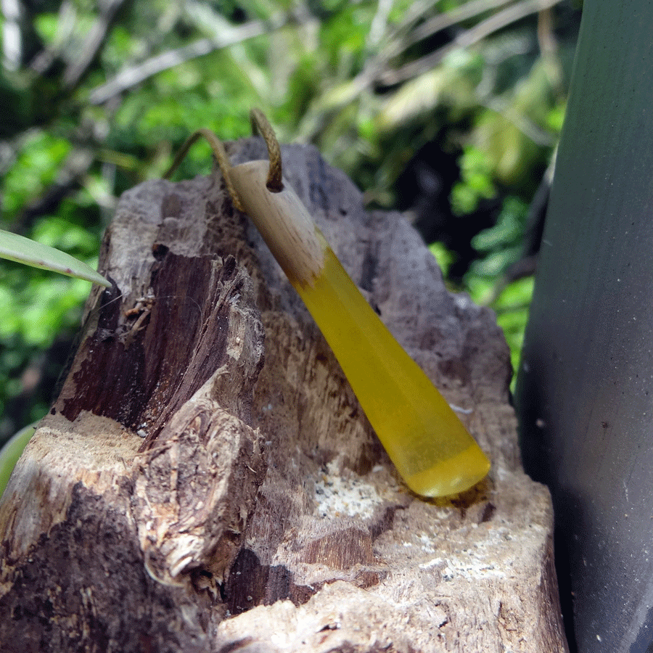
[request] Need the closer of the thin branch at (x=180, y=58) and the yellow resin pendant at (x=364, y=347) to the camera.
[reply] Pretty sure it's the yellow resin pendant.
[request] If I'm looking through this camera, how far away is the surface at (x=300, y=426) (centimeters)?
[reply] Maybe 9.8 cm.
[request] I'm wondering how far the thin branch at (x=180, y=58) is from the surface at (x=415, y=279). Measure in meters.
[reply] Straight line: 0.196 m.
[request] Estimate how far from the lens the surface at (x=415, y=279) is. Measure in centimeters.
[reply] Close to 12.2 cm.
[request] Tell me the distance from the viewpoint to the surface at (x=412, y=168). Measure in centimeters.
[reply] Around 27.5 cm.
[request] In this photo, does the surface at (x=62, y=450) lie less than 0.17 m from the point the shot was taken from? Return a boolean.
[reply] true
